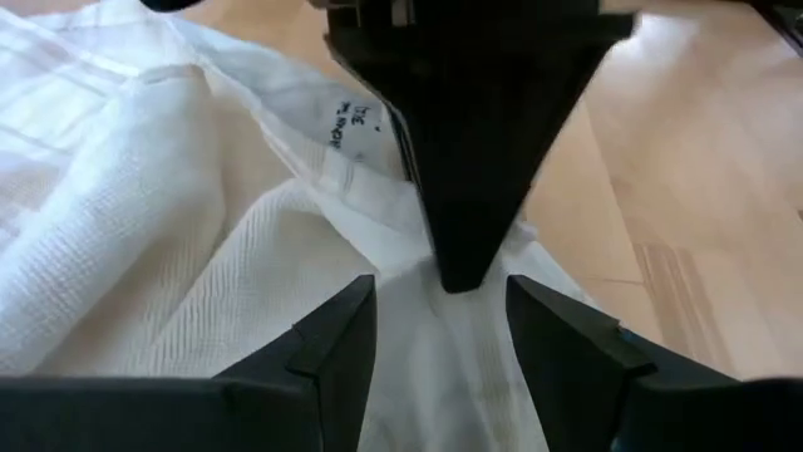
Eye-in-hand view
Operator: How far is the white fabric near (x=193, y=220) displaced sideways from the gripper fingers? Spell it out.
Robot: Left by four inches.
